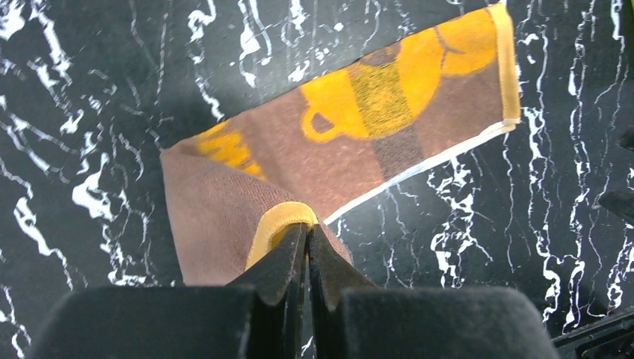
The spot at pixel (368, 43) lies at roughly 11.5 inches from the camera.
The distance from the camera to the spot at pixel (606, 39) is 13.6 inches.
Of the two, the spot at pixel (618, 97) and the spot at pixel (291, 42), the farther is the spot at pixel (618, 97).
